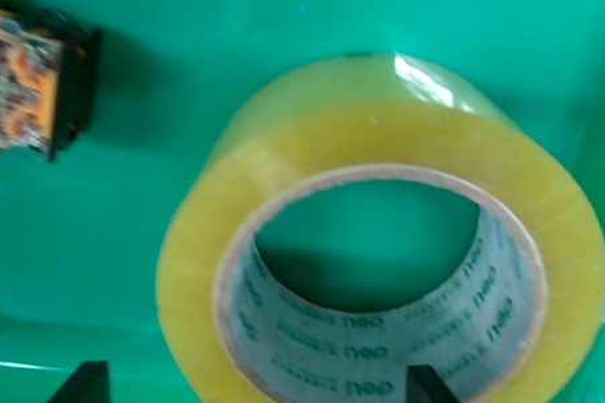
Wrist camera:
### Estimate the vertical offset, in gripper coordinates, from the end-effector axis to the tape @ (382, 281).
up by 23mm

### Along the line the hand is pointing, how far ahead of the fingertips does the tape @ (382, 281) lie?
about 20mm

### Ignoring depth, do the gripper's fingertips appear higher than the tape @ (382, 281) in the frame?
no

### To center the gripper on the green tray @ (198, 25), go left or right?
left

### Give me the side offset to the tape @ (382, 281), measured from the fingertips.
right by 42mm

